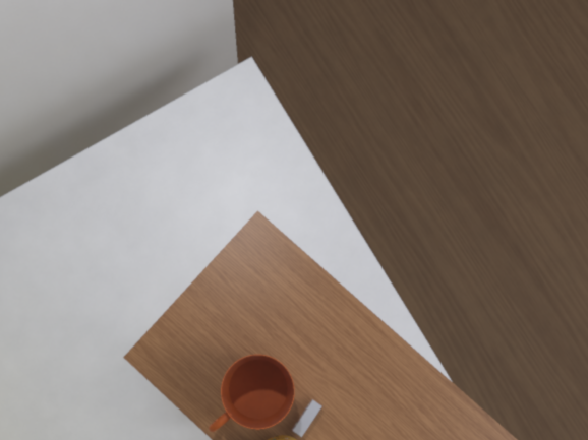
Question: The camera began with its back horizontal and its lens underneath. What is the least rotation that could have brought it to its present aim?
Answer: 11 degrees

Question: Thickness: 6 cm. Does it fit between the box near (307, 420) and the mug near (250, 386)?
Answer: No

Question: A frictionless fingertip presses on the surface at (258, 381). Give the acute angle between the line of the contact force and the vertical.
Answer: 0 degrees

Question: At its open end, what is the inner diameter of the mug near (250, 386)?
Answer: 9 cm

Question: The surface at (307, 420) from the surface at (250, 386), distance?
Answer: 9 cm

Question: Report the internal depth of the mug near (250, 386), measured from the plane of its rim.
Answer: 10 cm

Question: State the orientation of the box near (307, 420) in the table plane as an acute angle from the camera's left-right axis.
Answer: 56 degrees

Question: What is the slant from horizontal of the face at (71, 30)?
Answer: 90 degrees

